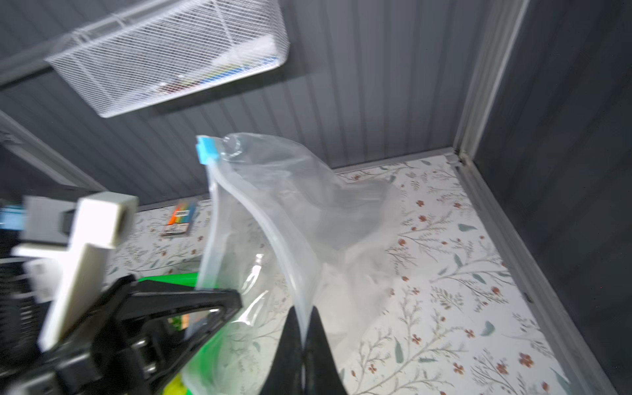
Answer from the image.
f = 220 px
### Let me know the depth of the spot at column 205, row 322.
1) 2.1 cm
2) 4.3 cm
3) 18.5 cm
4) 8.9 cm
3

### Does the spot at column 420, row 21 lie farther from the camera than the spot at column 544, row 321?
1) No
2) Yes
2

### How far off is the spot at column 91, row 113 from whoever took this picture?
1) 58.3 cm
2) 35.8 cm
1

### How far are the spot at column 193, row 226 and the spot at column 362, row 378 from each other?
1) 266.1 cm
2) 58.3 cm
3) 124.6 cm
2

### Work out how far the spot at column 505, row 247 is from the camera's viewpoint.
1) 18.8 cm
2) 28.5 cm
3) 43.1 cm
4) 12.4 cm
3

